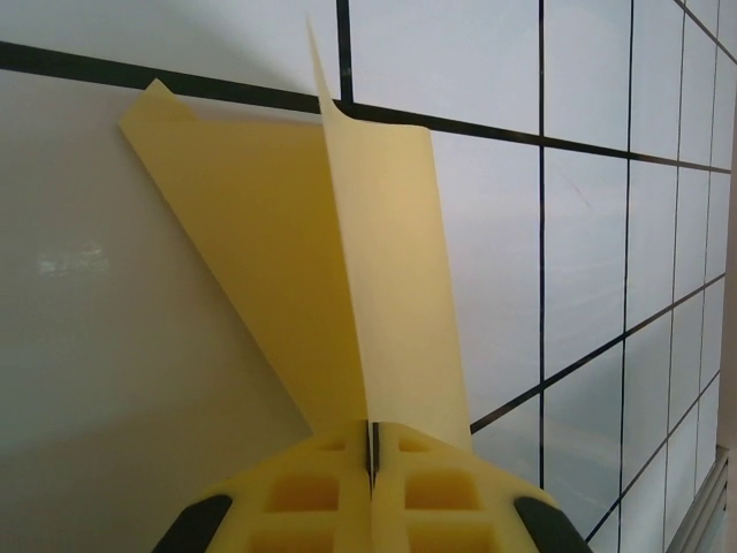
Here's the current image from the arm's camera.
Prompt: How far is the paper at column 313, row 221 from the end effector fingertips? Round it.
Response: Close to 2 inches.

